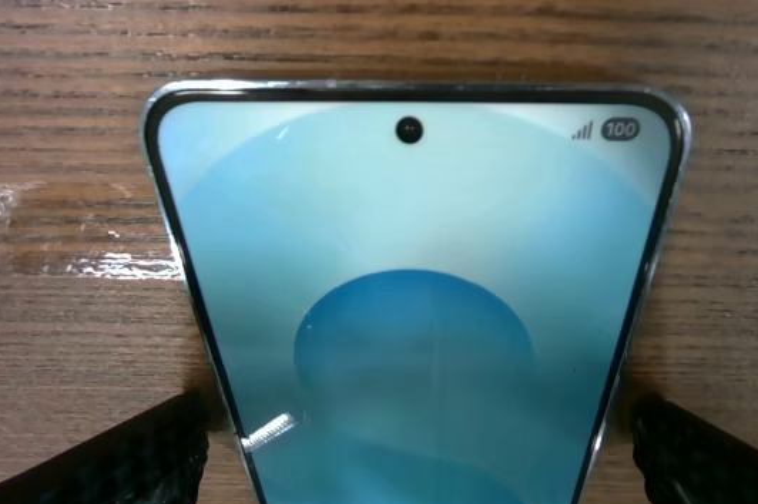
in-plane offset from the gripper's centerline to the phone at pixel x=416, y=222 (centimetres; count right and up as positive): [-0.1, 4.8]
